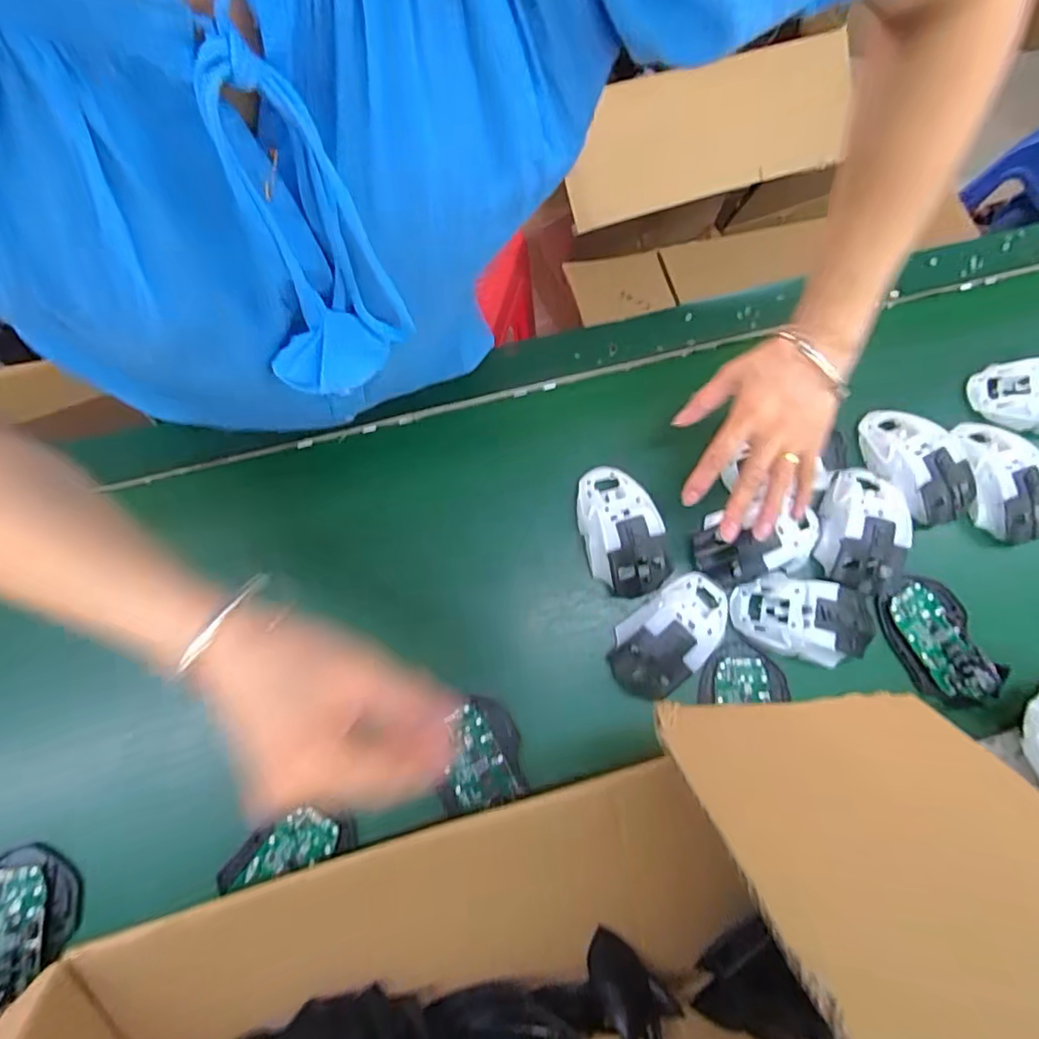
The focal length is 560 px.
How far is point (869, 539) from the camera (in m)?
0.475
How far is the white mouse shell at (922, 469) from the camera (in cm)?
51.0
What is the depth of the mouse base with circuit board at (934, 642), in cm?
47.8
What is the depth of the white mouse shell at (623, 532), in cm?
48.6
